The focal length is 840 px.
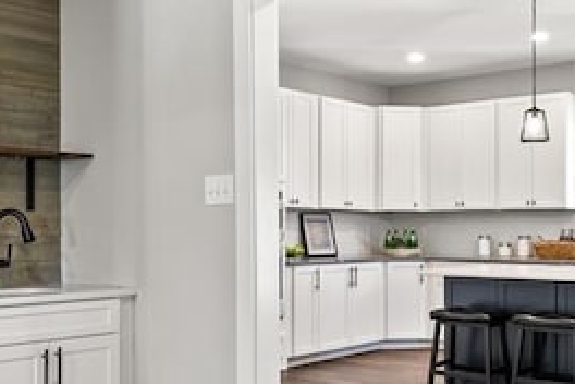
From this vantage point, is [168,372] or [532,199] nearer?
[168,372]

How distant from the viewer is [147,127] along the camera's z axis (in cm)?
390

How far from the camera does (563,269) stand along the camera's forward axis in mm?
5162

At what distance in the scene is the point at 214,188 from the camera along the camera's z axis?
11.7 feet

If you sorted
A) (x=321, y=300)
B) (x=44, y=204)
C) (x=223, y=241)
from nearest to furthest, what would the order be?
(x=223, y=241) < (x=44, y=204) < (x=321, y=300)

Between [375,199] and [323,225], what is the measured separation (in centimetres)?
64

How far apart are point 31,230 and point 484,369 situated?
9.22 ft

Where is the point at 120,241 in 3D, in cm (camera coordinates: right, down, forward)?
(-77, 23, 403)

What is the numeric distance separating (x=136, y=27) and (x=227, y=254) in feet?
3.90

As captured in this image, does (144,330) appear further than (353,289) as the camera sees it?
No

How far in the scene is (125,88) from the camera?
13.2ft

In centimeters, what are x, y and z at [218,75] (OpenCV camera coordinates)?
(-28, -48, 358)

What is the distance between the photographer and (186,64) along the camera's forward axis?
3.73m

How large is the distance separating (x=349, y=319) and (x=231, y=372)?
13.2ft

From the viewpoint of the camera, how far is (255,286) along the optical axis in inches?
133

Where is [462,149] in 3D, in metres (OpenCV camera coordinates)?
(1.70, -0.41, 8.06)

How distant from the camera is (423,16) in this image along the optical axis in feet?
19.8

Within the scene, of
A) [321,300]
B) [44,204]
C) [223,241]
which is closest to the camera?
[223,241]

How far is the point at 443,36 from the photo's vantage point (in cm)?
661

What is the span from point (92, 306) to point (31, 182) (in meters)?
0.81

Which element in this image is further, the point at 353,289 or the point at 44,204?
the point at 353,289

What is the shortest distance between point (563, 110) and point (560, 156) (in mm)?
408

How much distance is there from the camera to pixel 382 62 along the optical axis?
7614 millimetres
